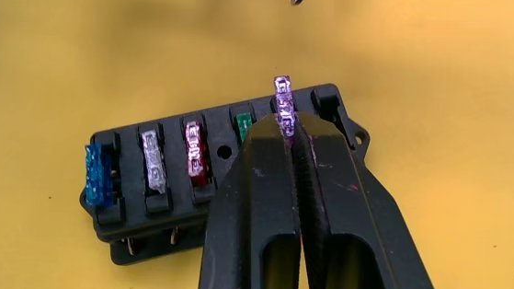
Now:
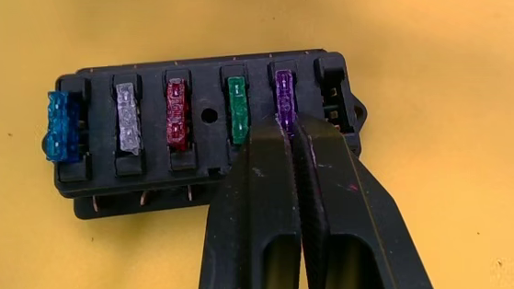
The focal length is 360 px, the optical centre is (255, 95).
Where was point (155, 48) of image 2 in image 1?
[173, 105]
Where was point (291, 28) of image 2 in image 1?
[292, 74]
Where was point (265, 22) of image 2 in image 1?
[268, 71]
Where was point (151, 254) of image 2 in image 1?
out of view
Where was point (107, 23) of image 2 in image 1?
[128, 88]
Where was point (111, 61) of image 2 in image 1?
[134, 121]
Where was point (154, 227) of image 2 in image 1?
[187, 271]
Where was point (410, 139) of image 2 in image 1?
[414, 162]
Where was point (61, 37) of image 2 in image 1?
[88, 105]
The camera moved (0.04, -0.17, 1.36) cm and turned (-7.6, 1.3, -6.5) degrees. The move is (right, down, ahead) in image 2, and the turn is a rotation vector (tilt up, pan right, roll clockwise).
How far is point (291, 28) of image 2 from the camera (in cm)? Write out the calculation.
In image 1: (292, 74)
Lens distortion: small
With the camera's turn undone = (292, 74) rotated by (7.6, -1.3, 6.5) degrees = (289, 30)
Parallax in x = 289 - 291 = -2 px, too small to triangulate
Depth by eye ≈ 14.0 cm
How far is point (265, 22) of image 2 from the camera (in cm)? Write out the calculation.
In image 1: (268, 71)
Lens distortion: small
With the camera's turn undone = (268, 71) rotated by (7.6, -1.3, 6.5) degrees = (265, 24)
Parallax in y = 24 - 22 = 2 px, too small to triangulate
Depth by eye ≈ 14.0 cm
